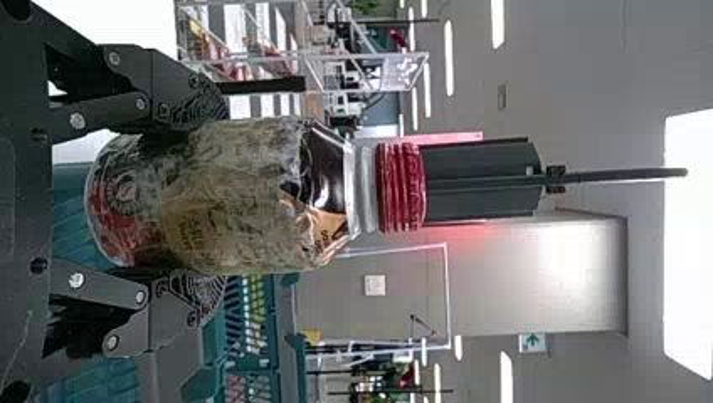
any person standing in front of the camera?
No
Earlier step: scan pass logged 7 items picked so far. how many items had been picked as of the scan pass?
The scan pass logged 7 items picked.
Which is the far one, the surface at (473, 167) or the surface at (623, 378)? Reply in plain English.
The surface at (623, 378) is more distant.
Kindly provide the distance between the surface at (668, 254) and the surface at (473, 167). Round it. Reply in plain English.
Somewhere around 1.2 m.
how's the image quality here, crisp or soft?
Soft and a bit grainy
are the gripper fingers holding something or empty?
Holding something
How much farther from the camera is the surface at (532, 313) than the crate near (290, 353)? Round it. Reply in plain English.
My estimate is 1.7 m.
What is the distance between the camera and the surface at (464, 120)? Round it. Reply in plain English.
Around 5.2 m.
